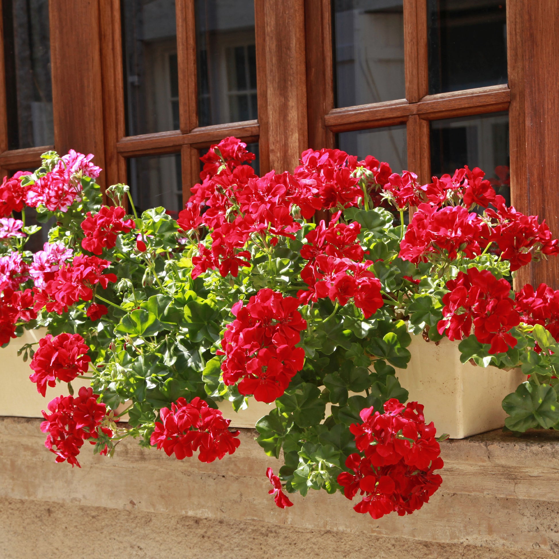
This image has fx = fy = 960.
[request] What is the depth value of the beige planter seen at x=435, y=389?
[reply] 1205 millimetres
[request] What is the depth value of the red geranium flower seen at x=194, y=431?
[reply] 1102 millimetres
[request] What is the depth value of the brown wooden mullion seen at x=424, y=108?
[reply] 1394 millimetres
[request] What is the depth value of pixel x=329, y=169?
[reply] 1183 millimetres
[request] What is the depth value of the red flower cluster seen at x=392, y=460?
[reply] 1041 millimetres
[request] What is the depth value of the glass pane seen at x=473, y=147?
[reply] 1388 millimetres
